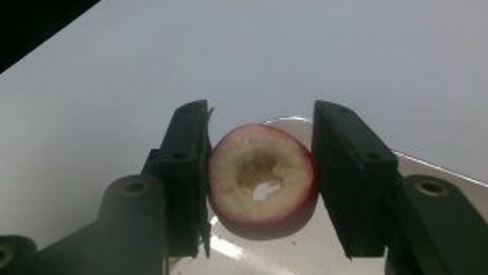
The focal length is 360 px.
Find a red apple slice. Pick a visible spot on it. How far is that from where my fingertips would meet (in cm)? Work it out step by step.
Where the fingertips would meet: at (256, 128), depth ≈ 11.2 cm
Red apple slice: at (261, 180), depth ≈ 9.4 cm
Ahead = object depth − fingertip depth = 9.4 − 11.2 = -1.8 cm
Right of the fingertips ≈ 0.0 cm
Down from the fingertips ≈ 1.3 cm
Total distance = √(ahead² + right² + down²) = √((-1.8)² + 0.0² + 1.3²) = 2.2 cm
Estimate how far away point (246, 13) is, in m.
0.342
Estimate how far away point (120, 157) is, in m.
0.255
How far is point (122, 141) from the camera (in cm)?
26.6
